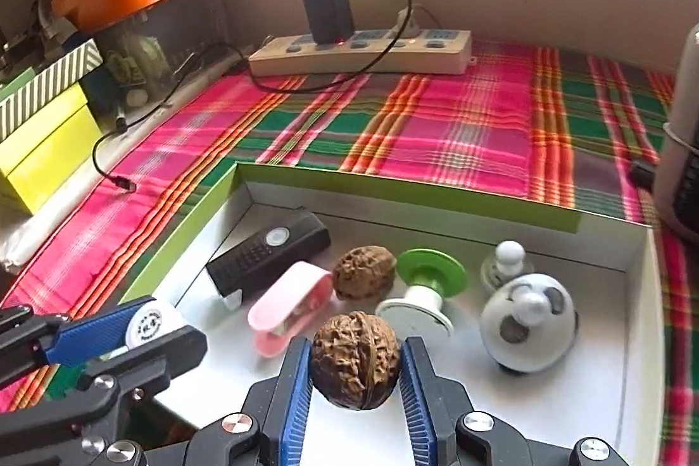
<question>The tray near <606, 390> is how far from the camera? Use centimetres.</question>
<answer>13.3 centimetres</answer>
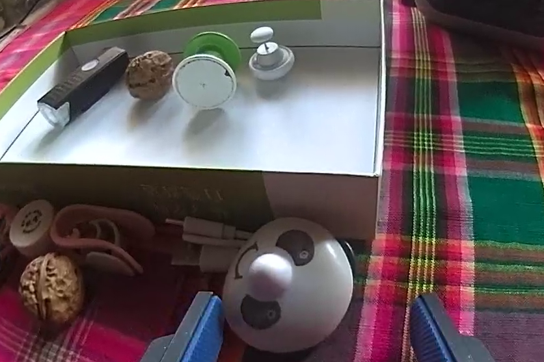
<question>The panda ball near <288, 281> is how far from the camera? Use centimetres.</question>
<answer>11.7 centimetres</answer>
